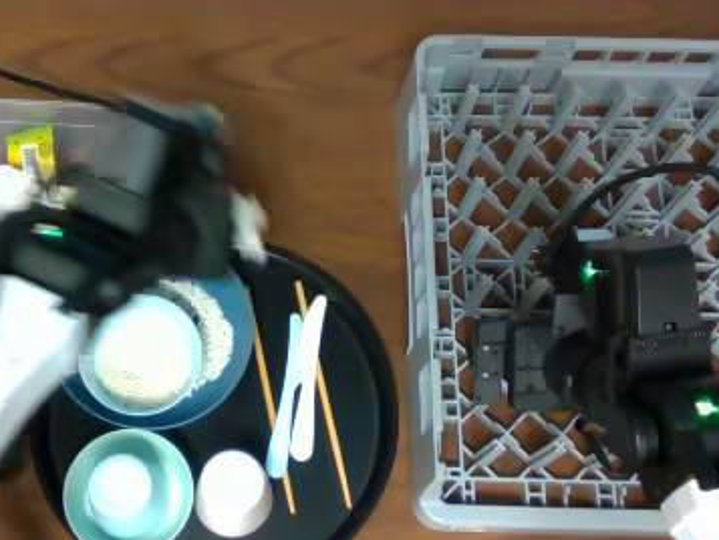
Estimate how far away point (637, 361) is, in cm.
54.4
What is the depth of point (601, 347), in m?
0.615
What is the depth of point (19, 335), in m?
0.479
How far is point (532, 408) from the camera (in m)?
0.674
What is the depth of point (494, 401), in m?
0.699
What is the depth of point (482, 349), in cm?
68.5
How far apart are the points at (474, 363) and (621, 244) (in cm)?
15.3
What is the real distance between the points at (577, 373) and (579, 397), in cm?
1.7
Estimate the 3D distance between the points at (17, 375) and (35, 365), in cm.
1.5
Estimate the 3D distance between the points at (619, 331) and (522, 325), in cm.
10.7
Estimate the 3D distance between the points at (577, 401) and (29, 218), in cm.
38.5
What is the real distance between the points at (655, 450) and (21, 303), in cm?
35.3
